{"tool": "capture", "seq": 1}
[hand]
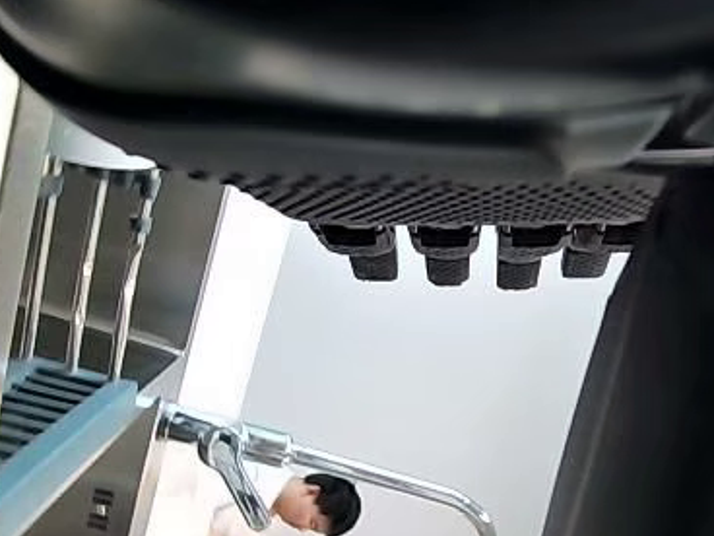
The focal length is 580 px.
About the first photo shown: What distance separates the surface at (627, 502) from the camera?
Roughly 4.9 cm.
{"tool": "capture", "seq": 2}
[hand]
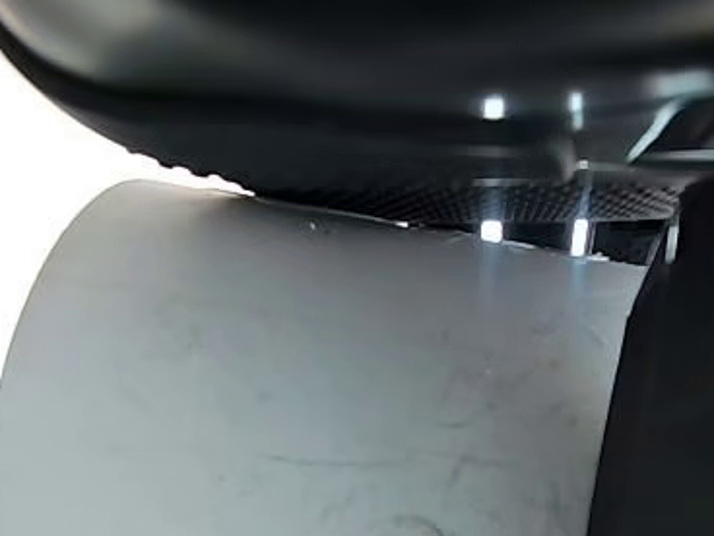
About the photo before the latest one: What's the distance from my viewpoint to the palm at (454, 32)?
Roughly 4.9 cm from the viewpoint.
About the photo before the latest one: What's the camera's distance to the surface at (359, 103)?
Estimated at 5.4 cm.
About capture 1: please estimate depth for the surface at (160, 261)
Looks like 60.9 cm.
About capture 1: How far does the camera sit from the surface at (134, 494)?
The camera is 59.2 cm from the surface at (134, 494).
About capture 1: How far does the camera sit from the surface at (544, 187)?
Its depth is about 6.5 cm.
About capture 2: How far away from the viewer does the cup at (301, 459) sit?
Its depth is about 6.7 cm.
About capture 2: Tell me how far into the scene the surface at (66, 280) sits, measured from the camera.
The camera is 7.8 cm from the surface at (66, 280).
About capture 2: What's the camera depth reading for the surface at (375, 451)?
I'd say 6.5 cm.
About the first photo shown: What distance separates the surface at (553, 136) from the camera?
Estimated at 5.2 cm.
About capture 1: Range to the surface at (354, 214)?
It's roughly 10.2 cm from the lens.
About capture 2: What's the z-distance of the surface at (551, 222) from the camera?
The camera is 7.4 cm from the surface at (551, 222).
